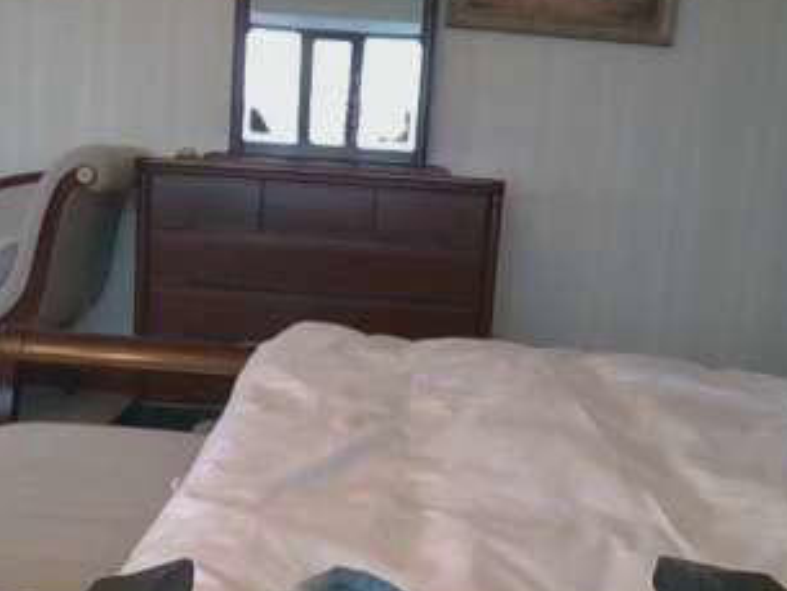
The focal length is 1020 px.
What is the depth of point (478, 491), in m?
1.010
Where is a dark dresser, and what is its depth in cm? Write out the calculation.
Location: (256, 243)
Endpoints: (138, 249), (496, 249)
Span in the image = 496 - 138 = 358 px
True span ~ 113.9 cm
Distance = focal length * true span / span in the image = 1020 * 113.9 / 358 = 324.5 cm
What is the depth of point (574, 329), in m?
3.793
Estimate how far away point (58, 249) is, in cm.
301.8
